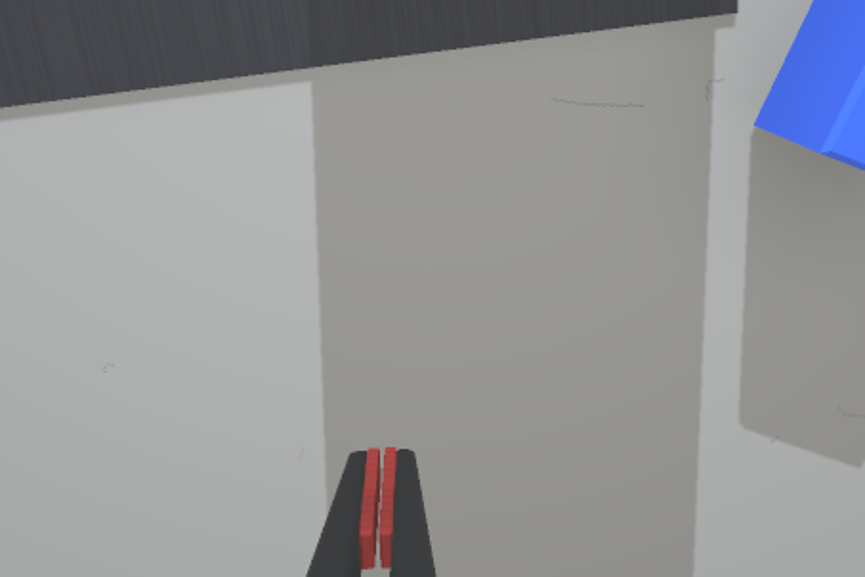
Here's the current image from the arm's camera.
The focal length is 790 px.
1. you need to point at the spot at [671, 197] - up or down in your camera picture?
up
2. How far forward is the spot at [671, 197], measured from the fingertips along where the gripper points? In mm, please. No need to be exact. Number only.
43
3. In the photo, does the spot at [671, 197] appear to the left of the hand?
no
